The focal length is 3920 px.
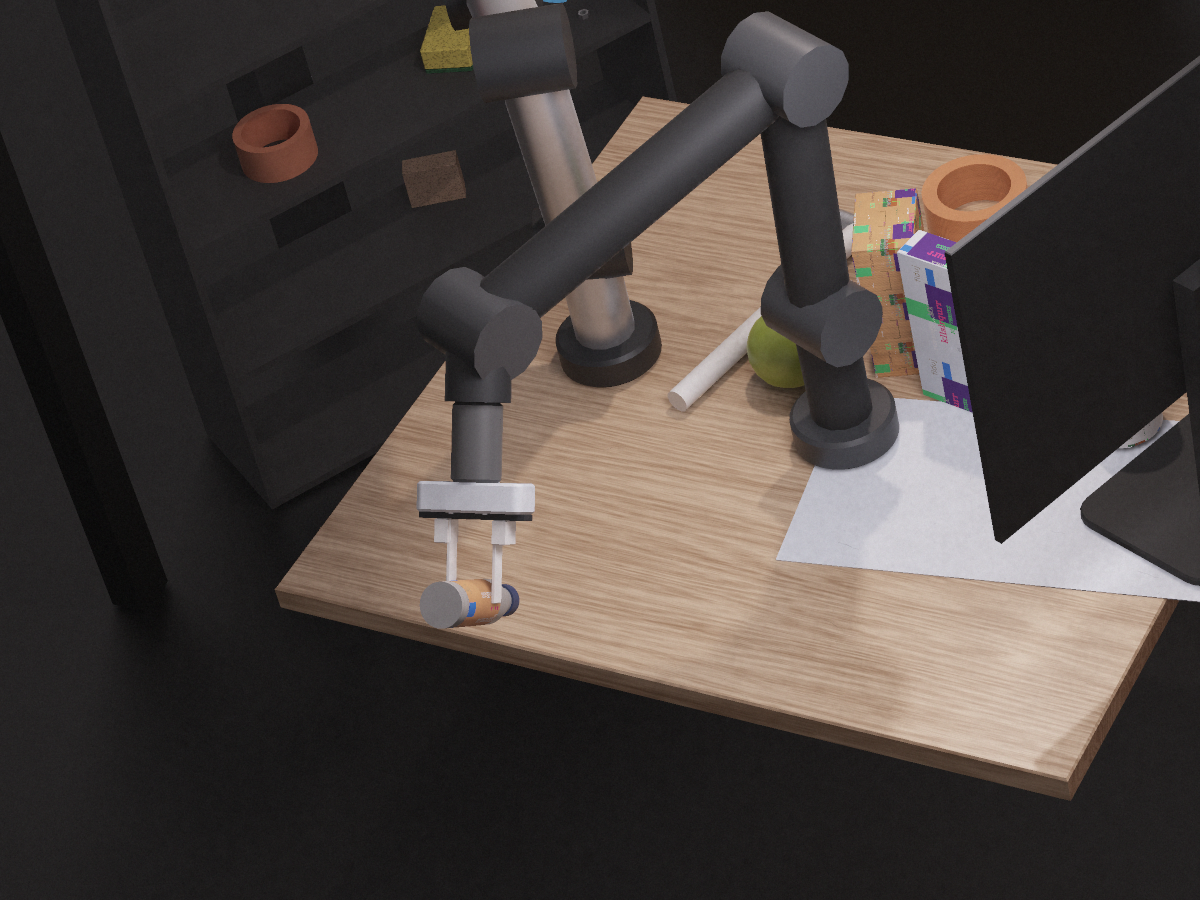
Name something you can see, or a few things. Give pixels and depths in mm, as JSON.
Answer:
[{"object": "bottle", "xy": [465, 603], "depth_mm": 3512}]

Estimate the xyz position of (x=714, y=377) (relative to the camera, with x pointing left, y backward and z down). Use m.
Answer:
(-0.114, -3.901, -0.072)

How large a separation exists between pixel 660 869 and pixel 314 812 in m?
0.449

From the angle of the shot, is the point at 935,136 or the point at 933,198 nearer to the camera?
the point at 933,198

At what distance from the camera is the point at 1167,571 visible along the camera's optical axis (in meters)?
3.595

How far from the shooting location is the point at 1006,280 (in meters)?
3.305

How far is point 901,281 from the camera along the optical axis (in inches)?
149.13

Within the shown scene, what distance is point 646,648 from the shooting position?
3.658 metres

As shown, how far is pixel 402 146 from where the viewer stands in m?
4.915

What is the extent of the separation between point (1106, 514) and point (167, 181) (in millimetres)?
1533

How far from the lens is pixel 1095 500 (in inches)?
144.56

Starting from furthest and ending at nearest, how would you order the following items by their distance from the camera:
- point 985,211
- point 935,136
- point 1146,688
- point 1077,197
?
point 935,136
point 1146,688
point 985,211
point 1077,197

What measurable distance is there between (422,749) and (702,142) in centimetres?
140.7

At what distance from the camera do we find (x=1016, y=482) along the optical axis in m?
3.436

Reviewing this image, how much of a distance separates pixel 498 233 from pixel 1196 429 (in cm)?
167.2

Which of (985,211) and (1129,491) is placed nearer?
(1129,491)

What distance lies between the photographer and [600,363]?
154.41 inches

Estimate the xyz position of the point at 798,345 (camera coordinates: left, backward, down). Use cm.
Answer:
(-18.8, -372.6, -9.9)
